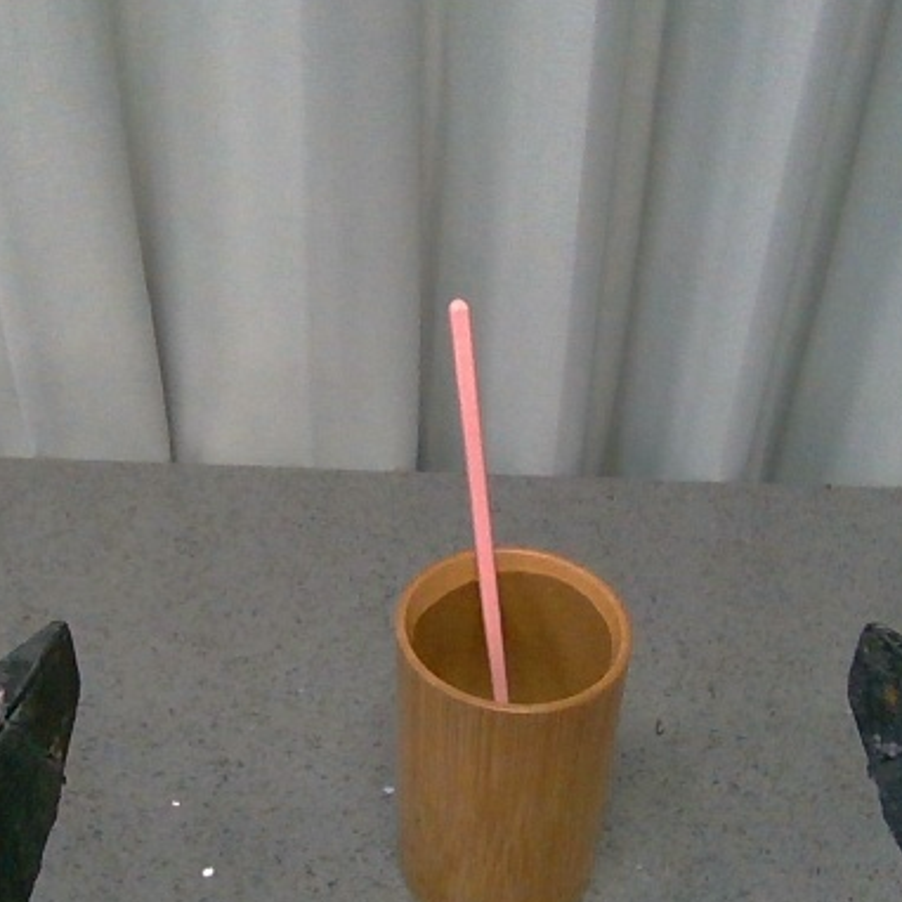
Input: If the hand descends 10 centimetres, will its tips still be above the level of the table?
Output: yes
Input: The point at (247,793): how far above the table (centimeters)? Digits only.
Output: 0.0
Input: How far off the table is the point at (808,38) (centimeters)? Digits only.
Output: 27.5
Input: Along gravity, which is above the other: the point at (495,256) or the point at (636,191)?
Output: point at (636,191)
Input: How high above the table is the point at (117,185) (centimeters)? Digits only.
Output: 19.2
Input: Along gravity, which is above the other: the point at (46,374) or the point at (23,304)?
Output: point at (23,304)
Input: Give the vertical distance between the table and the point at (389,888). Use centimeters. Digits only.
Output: 0.0
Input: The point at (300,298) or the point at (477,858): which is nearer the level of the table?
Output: point at (477,858)
